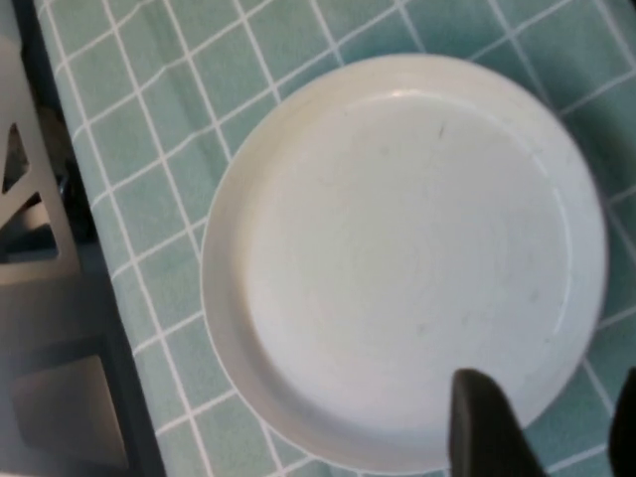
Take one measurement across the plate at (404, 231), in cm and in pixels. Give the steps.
Real size: about 21.0 cm
Edges: (217, 355), (586, 168)
Size in pixels = sqrt((586 - 217)^2 + (355 - 168)^2) = 414 px
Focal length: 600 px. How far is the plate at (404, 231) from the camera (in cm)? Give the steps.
Distance = focal length * real size / size in pixels = 600 * 21.0 / 414 = 30.4 cm
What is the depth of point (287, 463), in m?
0.332
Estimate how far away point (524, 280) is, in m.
0.291
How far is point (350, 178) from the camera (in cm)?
32.9
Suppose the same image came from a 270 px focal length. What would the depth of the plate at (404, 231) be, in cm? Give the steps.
Distance = focal length * real size / size in pixels = 270 * 21.0 / 414 = 13.7 cm
